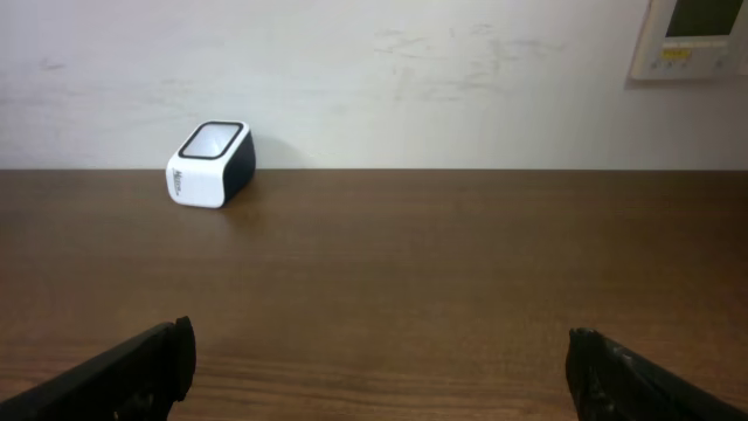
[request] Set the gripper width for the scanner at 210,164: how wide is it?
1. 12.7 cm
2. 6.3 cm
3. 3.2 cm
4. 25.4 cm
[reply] 1
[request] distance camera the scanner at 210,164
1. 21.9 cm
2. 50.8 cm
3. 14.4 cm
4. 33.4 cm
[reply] 2
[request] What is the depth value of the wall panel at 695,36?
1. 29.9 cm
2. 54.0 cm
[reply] 2
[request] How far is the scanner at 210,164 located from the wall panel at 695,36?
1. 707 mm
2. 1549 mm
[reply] 1
